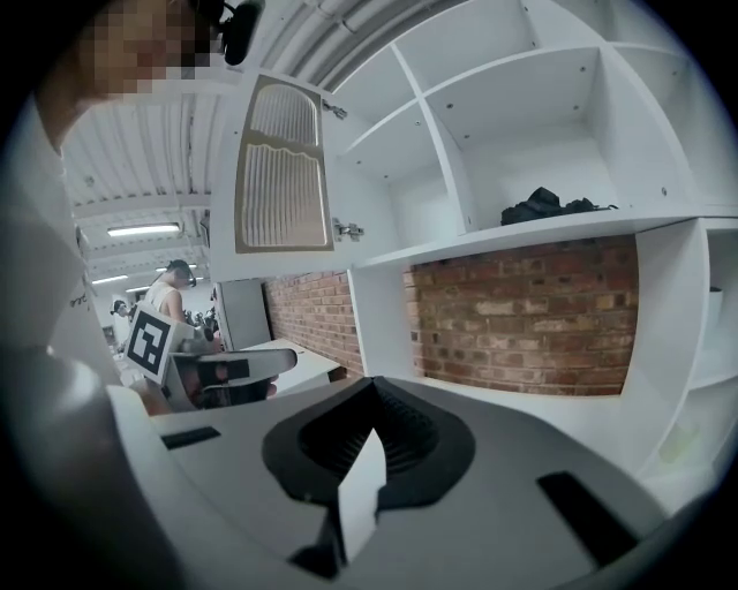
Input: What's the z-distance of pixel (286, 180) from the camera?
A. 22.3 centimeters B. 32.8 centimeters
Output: B.
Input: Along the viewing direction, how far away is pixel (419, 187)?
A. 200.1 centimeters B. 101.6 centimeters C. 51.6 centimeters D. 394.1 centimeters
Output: C.
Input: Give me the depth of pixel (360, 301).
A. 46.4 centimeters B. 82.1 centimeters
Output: A.
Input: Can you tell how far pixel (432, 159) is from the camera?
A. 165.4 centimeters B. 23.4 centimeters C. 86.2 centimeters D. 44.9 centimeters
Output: D.
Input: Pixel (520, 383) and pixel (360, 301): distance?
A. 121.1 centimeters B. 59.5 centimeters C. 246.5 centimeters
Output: B.
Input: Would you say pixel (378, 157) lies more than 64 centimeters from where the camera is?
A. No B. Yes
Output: A.
